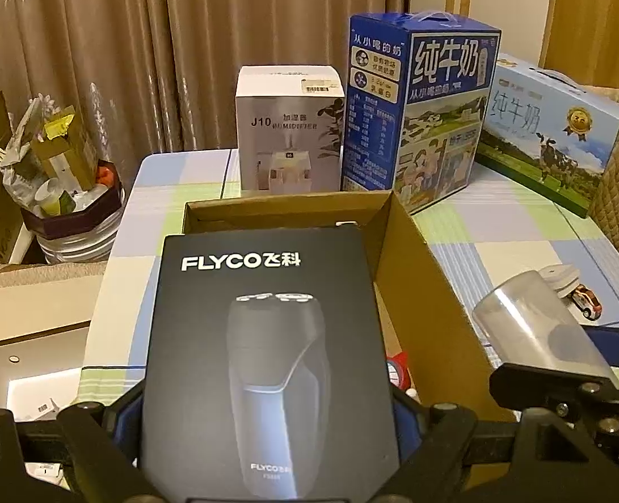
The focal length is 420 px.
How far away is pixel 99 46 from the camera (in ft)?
4.197

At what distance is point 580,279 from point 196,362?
1.978 feet

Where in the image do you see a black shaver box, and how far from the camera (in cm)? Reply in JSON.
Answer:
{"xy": [266, 355], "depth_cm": 12.6}

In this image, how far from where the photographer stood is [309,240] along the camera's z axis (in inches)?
6.17

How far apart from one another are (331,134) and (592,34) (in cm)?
65.9

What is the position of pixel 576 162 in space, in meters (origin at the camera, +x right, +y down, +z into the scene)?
(0.466, -0.161, 0.619)

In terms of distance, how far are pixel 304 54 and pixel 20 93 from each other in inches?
43.89

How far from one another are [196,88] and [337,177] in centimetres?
109.7

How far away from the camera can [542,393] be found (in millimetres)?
132

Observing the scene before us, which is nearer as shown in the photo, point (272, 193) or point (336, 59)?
point (272, 193)

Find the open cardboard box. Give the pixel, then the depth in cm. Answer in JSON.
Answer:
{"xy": [428, 270], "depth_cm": 36.3}

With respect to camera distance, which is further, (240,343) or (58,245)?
(58,245)

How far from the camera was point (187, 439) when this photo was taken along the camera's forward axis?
0.354ft

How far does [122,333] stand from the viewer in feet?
1.410

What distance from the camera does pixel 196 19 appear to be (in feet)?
4.265

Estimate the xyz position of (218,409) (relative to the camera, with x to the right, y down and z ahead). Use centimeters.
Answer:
(-2.6, 4.5, 11.4)

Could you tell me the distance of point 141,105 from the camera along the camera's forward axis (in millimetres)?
1485

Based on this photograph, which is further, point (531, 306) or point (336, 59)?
point (336, 59)

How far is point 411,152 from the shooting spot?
1.730ft
